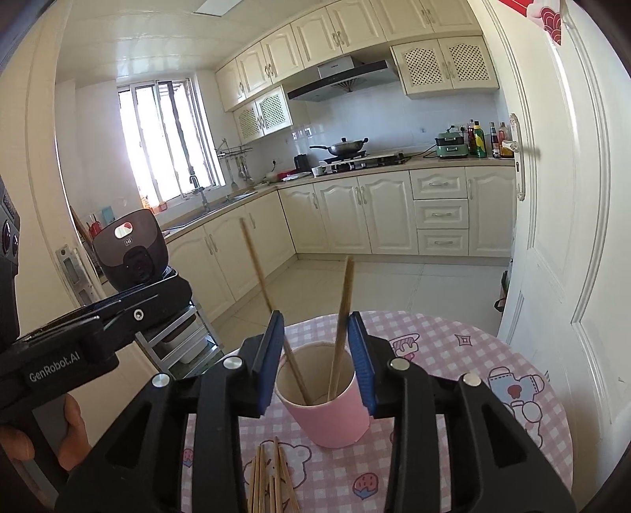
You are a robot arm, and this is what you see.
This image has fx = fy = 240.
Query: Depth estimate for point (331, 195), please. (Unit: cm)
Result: approx. 193.3 cm
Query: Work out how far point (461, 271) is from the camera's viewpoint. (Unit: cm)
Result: approx. 152.9 cm
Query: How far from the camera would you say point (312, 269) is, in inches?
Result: approx. 85.9 in
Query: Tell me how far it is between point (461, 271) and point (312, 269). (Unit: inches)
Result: approx. 49.6 in
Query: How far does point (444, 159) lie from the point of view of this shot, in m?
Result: approx. 1.431 m
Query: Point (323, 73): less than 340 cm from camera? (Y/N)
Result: Y
